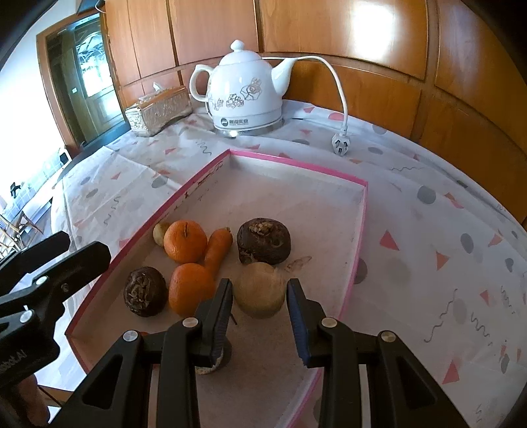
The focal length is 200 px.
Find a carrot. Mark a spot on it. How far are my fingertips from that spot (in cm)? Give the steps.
Where the fingertips would meet: at (260, 285), depth ≈ 12.9 cm
Carrot: at (217, 250), depth ≈ 17.0 cm
Ahead = object depth - fingertip depth = 17.0 - 12.9 = 4.1 cm
Right of the fingertips ≈ -3.6 cm
Down from the fingertips ≈ -1.9 cm
Distance = sqrt(ahead^2 + right^2 + down^2) = sqrt(4.1^2 + (-3.6)^2 + (-1.9)^2) = 5.8 cm
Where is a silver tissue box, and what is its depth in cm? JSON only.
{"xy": [158, 110], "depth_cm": 42.2}
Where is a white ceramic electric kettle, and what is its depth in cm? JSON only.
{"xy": [243, 92], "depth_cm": 29.2}
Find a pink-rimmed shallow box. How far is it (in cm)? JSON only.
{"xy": [359, 231], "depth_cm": 15.9}
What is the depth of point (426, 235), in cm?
18.8
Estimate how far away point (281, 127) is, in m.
0.377
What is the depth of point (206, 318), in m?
0.082
